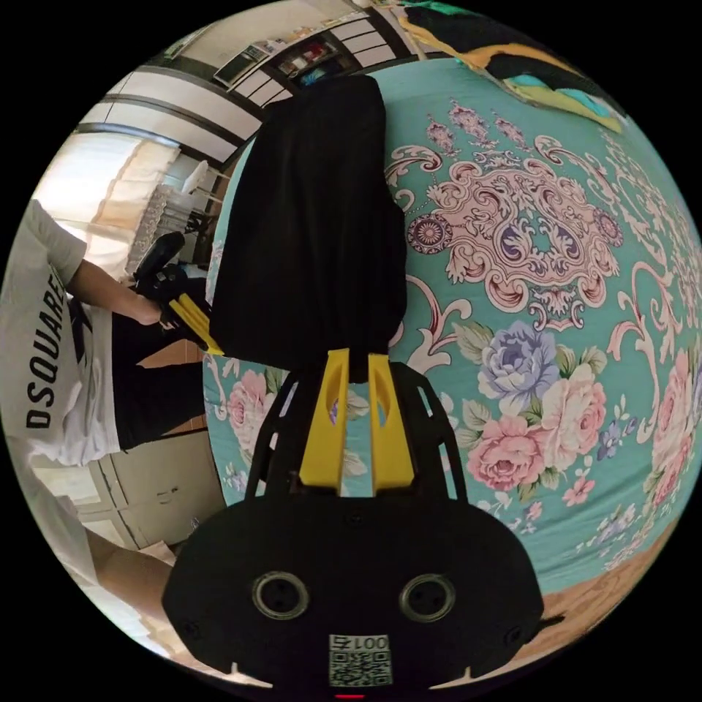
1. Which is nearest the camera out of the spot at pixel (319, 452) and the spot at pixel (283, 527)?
spot at pixel (283, 527)
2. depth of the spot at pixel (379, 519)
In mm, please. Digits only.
44
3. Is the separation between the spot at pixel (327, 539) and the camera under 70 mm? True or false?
true
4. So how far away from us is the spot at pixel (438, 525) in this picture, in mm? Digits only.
41
